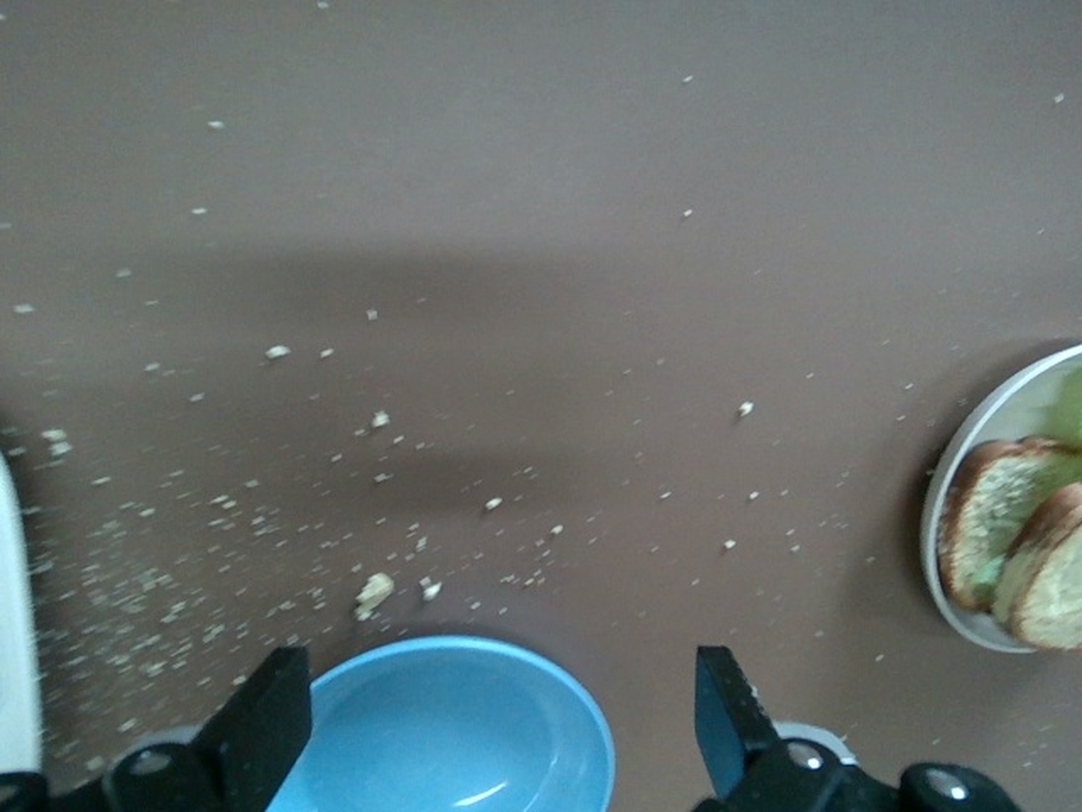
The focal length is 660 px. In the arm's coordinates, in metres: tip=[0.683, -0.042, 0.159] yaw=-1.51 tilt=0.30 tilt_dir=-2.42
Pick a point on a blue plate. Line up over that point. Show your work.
Blue plate: at (430, 723)
Spot straight below the gripper: (461, 435)
Gap right in the picture ≈ -0.027 m
Gap up in the picture ≈ -0.162 m
Picture right, in the arm's axes = (cos(yaw), sin(yaw)) = (cos(-1.51), sin(-1.51)) = (0.061, -0.998)
Picture up, in the arm's axes = (-sin(yaw), cos(yaw)) = (0.998, 0.061)
Move = gap right × picture right + gap up × picture up = -0.027 × (0.061, -0.998) + (-0.162) × (0.998, 0.061) = (-0.163, 0.017) m
New position = tip + move = (0.683, -0.042) + (-0.163, 0.017) = (0.520, -0.025) m
Distance to move = √((-0.163)² + 0.017²) = 0.164 m
Lined up before the move (within 0.02 m)? 0.164 ≥ 0.02, so no
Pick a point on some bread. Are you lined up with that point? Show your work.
Bread: at (1005, 477)
Spot straight below the gripper: (461, 435)
Gap right in the picture ≈ 0.301 m
Gap up in the picture ≈ -0.043 m
Picture right, in the arm's axes = (cos(yaw), sin(yaw)) = (cos(-1.51), sin(-1.51)) = (0.061, -0.998)
Picture up, in the arm's axes = (-sin(yaw), cos(yaw)) = (0.998, 0.061)
Move = gap right × picture right + gap up × picture up = 0.301 × (0.061, -0.998) + (-0.043) × (0.998, 0.061) = (-0.025, -0.303) m
New position = tip + move = (0.683, -0.042) + (-0.025, -0.303) = (0.658, -0.345) m
Distance to move = √((-0.025)² + (-0.303)²) = 0.304 m
Lined up (within 0.02 m)? 0.304 ≥ 0.02, so no
